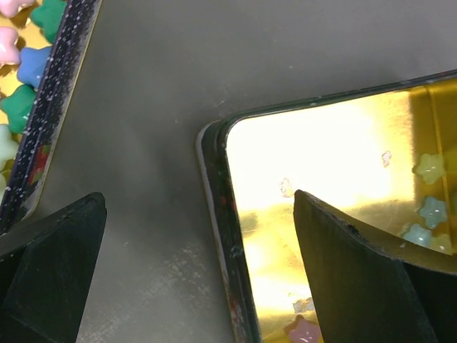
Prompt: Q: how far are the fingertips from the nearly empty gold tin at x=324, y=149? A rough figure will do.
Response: It's 4 inches.

